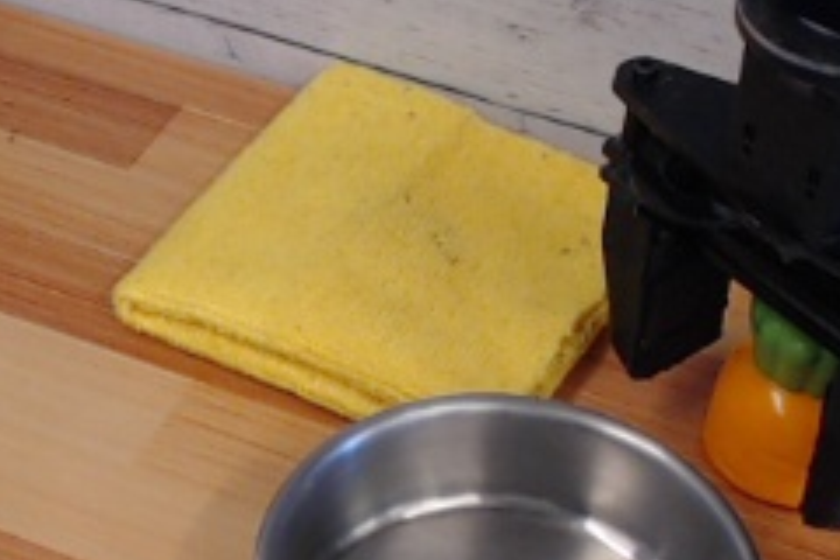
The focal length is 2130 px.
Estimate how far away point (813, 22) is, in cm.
37.0
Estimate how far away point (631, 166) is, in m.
0.44
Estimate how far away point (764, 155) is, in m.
0.40
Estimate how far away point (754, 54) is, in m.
0.39
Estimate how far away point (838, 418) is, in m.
0.41
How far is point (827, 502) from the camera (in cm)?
42.6
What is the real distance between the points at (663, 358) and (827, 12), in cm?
11.4
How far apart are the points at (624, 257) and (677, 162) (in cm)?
2.4
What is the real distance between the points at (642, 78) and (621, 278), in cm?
4.3
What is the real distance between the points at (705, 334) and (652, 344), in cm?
1.8
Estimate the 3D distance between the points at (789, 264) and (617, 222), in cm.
3.8
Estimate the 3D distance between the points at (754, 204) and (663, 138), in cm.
3.7
